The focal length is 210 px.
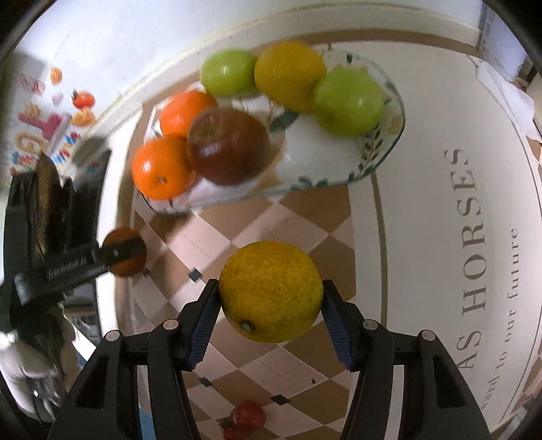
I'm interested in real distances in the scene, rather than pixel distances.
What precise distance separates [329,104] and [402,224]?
0.101m

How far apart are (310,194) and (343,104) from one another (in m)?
0.076

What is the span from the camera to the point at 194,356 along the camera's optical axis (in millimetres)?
63

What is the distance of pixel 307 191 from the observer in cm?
16.6

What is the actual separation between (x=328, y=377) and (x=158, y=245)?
0.221 meters

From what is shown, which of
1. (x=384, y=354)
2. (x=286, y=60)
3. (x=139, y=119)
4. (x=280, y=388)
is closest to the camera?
(x=384, y=354)

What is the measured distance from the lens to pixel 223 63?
0.461 ft

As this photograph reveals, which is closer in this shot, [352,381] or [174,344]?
[174,344]

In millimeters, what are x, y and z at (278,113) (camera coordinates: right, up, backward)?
(7, 110, -177)

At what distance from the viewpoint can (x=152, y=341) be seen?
0.189 feet

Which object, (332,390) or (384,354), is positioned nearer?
(384,354)

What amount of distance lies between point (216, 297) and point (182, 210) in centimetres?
10.8

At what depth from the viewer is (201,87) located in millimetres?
237

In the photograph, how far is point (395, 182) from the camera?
142 millimetres

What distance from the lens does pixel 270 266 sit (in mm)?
89

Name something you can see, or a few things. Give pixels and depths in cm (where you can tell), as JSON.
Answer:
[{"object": "yellow fruit", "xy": [288, 72], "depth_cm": 12.3}, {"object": "red apple", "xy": [228, 145], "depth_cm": 12.9}, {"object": "small red fruit", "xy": [245, 418]}, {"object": "glass plate", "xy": [386, 145]}, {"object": "checkered cloth", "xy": [236, 230], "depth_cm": 18.3}, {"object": "yellow-orange citrus fruit", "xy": [270, 290], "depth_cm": 8.4}]

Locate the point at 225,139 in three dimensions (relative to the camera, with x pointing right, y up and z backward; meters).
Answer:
(-0.030, 0.059, -0.127)

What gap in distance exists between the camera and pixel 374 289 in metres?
0.139
